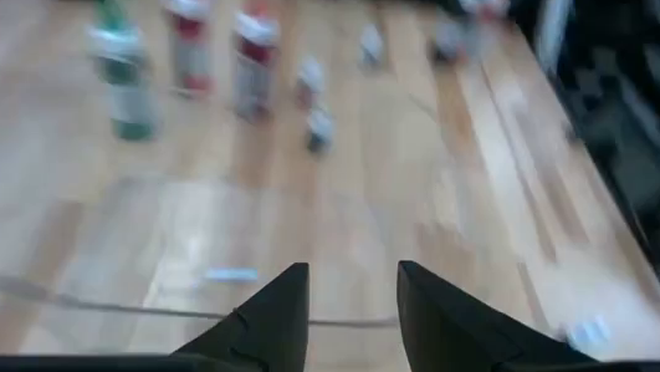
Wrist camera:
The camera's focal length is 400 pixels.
### Which direction along each gripper axis, and how far, to get the fingertips on the small bottle seen at (197,70)? (in inches)
left: 5.2 in, up: 2.0 in, forward: 12.6 in

